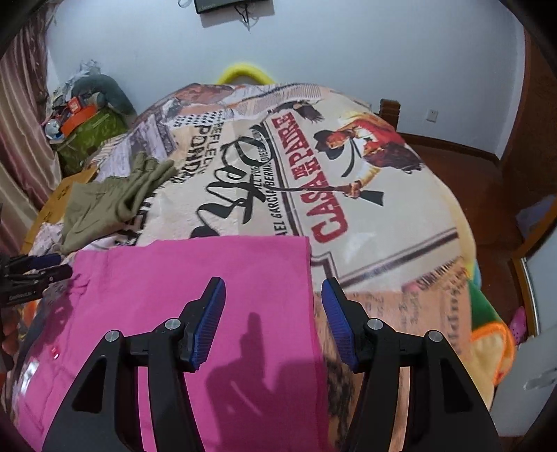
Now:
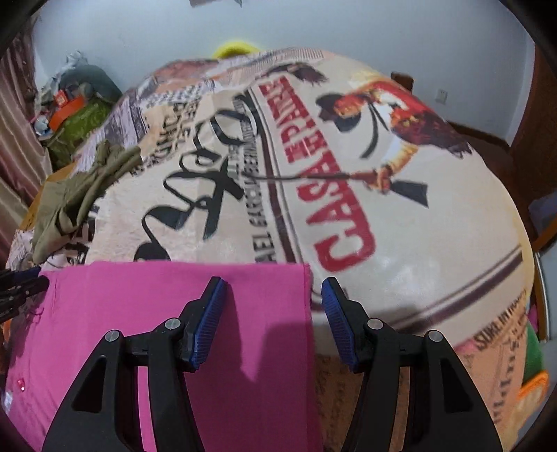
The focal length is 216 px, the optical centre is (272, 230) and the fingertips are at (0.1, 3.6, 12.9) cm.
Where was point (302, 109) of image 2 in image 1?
[304, 141]
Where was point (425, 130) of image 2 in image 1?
[387, 156]
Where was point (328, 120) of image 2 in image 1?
[321, 151]
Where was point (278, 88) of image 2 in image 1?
[286, 122]
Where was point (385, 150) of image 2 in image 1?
[358, 171]
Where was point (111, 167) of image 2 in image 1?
[156, 174]
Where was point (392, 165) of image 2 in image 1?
[361, 181]
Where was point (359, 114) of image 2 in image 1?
[343, 146]
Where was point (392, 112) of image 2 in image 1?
[365, 144]
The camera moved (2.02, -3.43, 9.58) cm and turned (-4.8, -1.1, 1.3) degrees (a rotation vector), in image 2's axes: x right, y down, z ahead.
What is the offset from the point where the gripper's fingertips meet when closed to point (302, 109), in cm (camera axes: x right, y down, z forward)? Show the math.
Same point in image 1: (304, 141)
Lens distortion: too large to triangulate
Depth by eye ≈ 21.8 cm
Right of the camera ≈ 3.5 cm
Down from the camera ≈ -14.1 cm
Offset = (right, down, depth) − fingertips = (3.5, -14.1, 21.8) − (0.1, 3.6, 12.9) = (3.4, -17.7, 8.9) cm
Would closing now pinch that exact spot? no
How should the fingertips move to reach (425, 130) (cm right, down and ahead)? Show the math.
Same point in image 1: (387, 156)
Lens distortion: too large to triangulate
Depth by eye ≈ 14.5 cm
Right of the camera ≈ 14.1 cm
Down from the camera ≈ -9.3 cm
Offset = (right, down, depth) − fingertips = (14.1, -9.3, 14.5) − (0.1, 3.6, 12.9) = (14.0, -12.9, 1.6) cm
Would closing now pinch that exact spot? no
